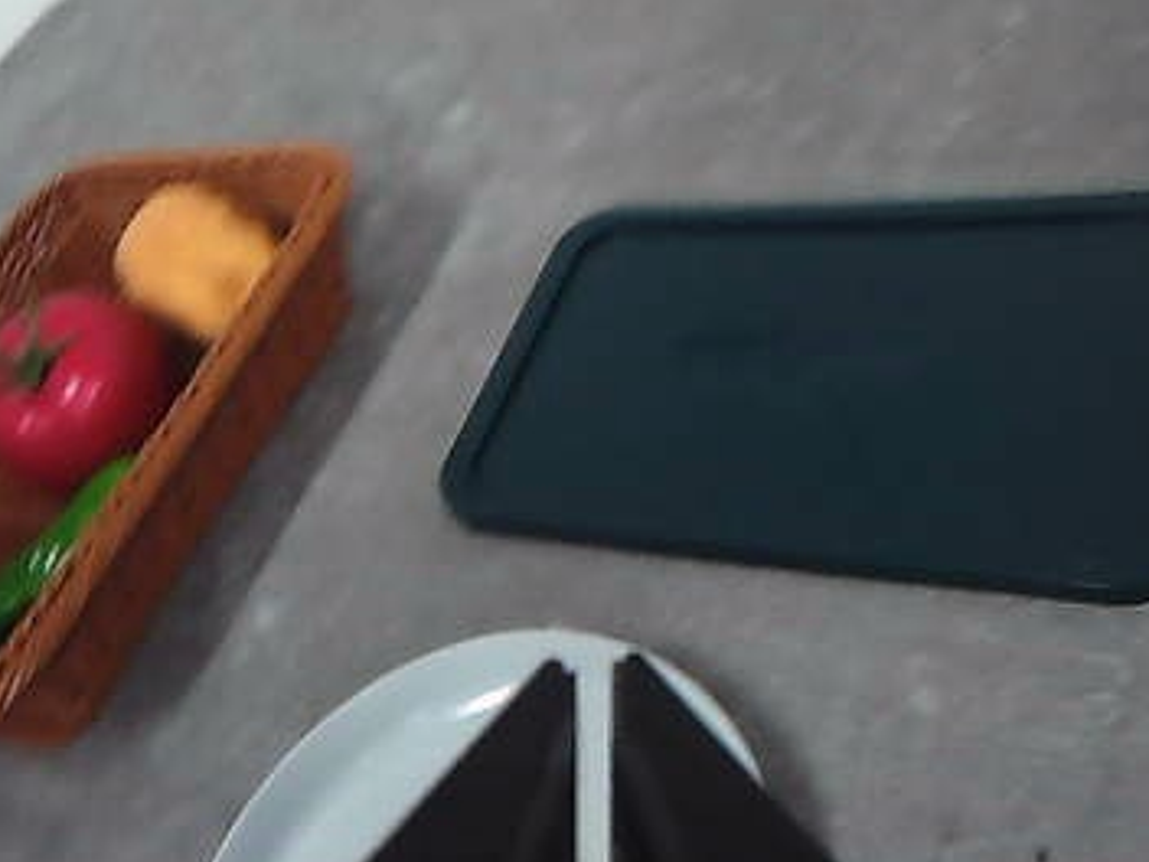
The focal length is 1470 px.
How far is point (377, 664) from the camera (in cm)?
51.3
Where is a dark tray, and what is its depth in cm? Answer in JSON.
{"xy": [892, 390], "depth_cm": 49.7}
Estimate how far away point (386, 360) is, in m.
0.623
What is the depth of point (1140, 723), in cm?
39.1
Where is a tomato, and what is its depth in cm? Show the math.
Pixel: (73, 386)
Endpoints: (27, 478), (114, 302)
Size in pixels = sqrt((114 - 27)^2 + (478 - 302)^2) = 196 px
Physical size: about 7.9 cm
Distance from the camera = focal length * physical size / size in pixels = 1470 * 7.9 / 196 = 59.2 cm
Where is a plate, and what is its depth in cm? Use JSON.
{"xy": [354, 778], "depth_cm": 47.6}
